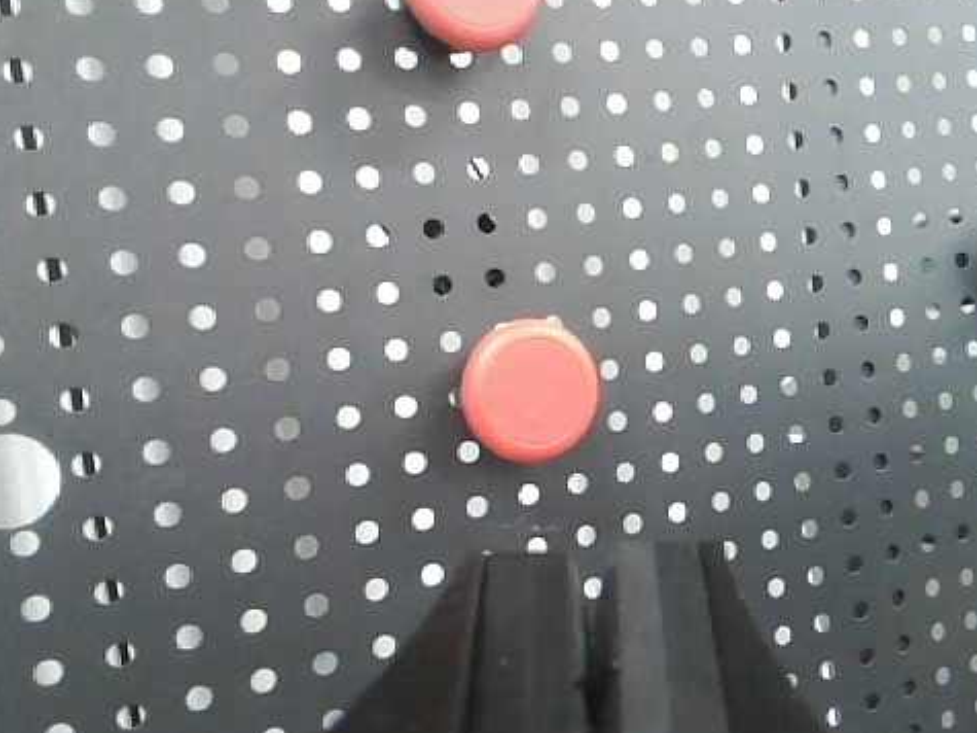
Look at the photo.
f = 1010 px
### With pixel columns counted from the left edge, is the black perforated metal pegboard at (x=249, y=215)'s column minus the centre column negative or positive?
Negative.

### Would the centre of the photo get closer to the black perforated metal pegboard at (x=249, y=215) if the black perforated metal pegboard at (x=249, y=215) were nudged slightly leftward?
No.

